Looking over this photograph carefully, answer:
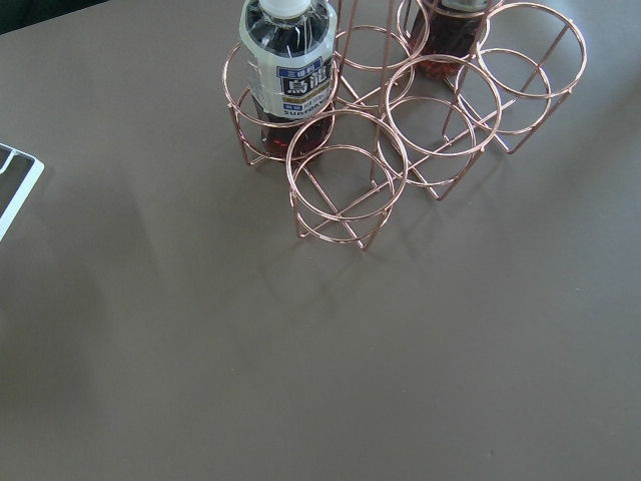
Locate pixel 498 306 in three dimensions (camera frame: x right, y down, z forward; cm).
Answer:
(16.1, 5.7, 42.4)

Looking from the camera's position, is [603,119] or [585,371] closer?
[585,371]

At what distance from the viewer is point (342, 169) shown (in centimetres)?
45.5

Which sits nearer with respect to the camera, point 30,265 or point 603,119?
point 30,265

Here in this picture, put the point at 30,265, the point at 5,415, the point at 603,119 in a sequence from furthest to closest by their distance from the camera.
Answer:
the point at 603,119, the point at 30,265, the point at 5,415

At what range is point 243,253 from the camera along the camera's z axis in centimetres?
43.1

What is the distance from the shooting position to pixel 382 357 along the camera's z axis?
1.345 feet

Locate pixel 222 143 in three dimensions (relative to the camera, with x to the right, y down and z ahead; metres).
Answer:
(-0.097, -0.098, 0.458)

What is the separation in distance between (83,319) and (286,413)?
0.197 m

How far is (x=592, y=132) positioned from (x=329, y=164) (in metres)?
0.271

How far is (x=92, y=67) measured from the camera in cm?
47.7

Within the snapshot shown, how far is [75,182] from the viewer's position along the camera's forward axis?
444 millimetres

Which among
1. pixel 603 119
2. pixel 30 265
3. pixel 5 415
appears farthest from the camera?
pixel 603 119

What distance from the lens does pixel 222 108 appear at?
0.468 meters

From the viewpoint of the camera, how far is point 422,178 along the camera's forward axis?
45.1 centimetres

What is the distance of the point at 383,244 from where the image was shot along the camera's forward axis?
0.437 meters

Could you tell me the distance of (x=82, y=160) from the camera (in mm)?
450

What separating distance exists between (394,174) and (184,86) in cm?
23.0

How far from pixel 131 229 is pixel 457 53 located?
1.129ft

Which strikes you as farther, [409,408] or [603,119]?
[603,119]

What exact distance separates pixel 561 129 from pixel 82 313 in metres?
0.492

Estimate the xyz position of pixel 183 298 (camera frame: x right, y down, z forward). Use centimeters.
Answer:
(-12.3, 4.9, 41.9)

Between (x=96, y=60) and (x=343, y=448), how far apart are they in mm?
447
